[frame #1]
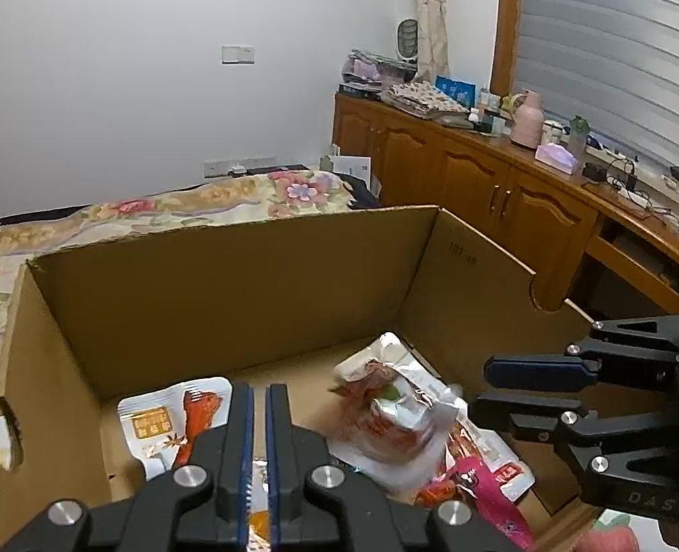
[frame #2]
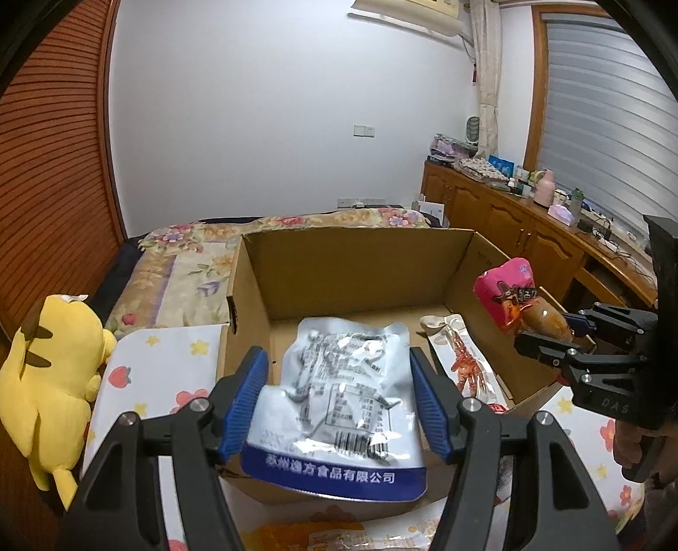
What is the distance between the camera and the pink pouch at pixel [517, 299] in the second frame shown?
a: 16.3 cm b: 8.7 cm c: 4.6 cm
a
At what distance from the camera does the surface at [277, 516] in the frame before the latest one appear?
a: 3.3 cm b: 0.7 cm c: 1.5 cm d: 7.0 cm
d
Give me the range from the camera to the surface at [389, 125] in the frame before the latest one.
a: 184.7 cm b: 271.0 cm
a
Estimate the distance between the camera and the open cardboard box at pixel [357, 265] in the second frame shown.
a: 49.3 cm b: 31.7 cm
b
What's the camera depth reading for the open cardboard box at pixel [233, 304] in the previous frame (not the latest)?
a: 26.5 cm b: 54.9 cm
a
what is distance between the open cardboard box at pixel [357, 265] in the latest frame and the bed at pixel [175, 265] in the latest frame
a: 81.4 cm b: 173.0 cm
a
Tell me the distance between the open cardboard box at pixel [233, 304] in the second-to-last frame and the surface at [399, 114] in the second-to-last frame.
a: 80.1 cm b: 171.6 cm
b
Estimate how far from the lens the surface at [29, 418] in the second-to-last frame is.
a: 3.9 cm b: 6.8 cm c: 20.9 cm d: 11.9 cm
d
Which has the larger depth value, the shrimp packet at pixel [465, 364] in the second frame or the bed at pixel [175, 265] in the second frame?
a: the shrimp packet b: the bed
b
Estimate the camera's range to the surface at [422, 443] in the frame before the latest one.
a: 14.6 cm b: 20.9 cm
b
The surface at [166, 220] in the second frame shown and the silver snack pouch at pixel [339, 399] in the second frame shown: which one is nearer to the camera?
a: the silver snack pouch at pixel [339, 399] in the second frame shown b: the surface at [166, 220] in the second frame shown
a
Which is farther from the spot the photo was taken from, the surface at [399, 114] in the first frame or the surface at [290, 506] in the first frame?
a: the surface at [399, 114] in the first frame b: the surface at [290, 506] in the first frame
a
